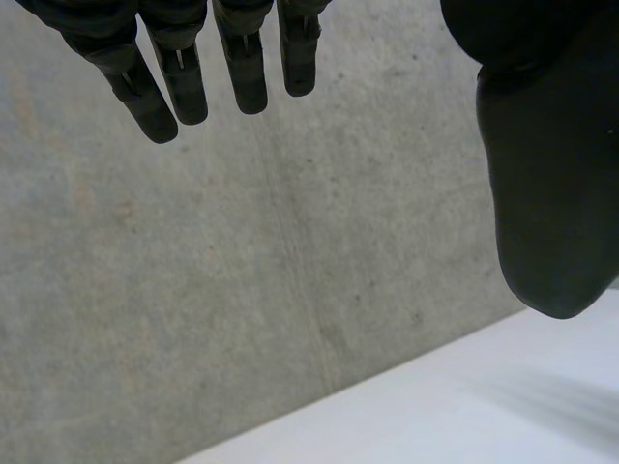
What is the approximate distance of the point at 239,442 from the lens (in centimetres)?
60.9

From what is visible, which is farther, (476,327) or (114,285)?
(476,327)

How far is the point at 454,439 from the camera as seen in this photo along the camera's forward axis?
1.534 ft

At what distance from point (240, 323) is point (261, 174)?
26.2cm

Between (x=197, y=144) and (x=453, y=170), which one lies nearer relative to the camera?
(x=197, y=144)

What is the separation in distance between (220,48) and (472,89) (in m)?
0.547

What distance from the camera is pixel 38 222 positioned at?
0.561 m

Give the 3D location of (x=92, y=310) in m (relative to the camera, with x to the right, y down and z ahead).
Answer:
(-0.333, 0.116, 0.576)

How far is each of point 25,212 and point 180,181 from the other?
0.738 feet

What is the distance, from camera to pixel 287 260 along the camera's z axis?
0.680m

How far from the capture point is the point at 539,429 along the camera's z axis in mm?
442

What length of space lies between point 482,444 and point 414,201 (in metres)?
0.455

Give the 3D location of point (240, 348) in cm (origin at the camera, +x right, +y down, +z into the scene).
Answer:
(-11.9, 19.3, 64.4)

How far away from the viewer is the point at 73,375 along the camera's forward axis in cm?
56.3

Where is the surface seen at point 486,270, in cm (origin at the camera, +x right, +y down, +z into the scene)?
(38.2, 7.6, 81.9)

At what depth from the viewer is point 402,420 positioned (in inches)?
21.20

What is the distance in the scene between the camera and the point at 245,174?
665 mm

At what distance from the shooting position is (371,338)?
72.3 cm

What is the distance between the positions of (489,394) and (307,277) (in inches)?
13.34

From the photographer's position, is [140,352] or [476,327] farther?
[476,327]

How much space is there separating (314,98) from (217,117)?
0.188 m
